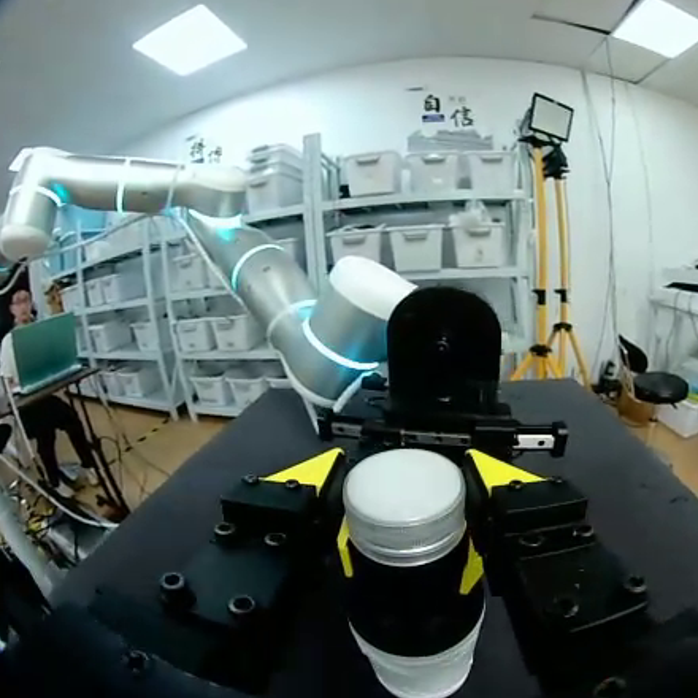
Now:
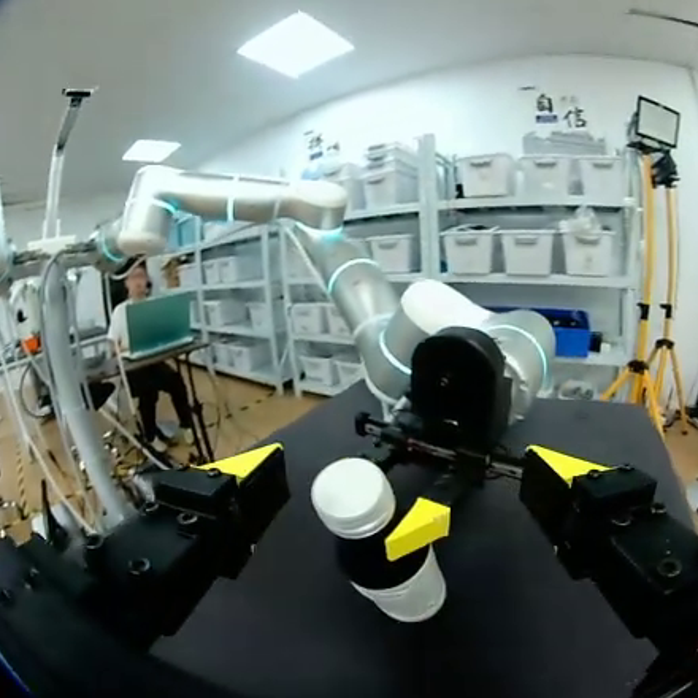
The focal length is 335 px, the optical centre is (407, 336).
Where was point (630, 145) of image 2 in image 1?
[521, 139]
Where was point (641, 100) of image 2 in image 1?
[537, 97]
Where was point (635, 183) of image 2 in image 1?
[524, 176]
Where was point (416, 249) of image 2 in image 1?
[300, 253]
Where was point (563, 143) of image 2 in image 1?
[450, 142]
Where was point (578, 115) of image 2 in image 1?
[465, 114]
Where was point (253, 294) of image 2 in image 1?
[137, 313]
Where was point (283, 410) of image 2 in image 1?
[186, 435]
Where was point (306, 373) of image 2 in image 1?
[199, 395]
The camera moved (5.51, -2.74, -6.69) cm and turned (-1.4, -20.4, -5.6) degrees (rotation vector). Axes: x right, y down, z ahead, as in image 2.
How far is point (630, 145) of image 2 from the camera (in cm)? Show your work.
Match in image 1: (521, 139)
Lens distortion: too large to triangulate
Estimated depth ≈ 110.2 cm
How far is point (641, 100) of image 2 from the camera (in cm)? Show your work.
Match in image 1: (537, 97)
Lens distortion: too large to triangulate
Estimated depth ≈ 89.2 cm
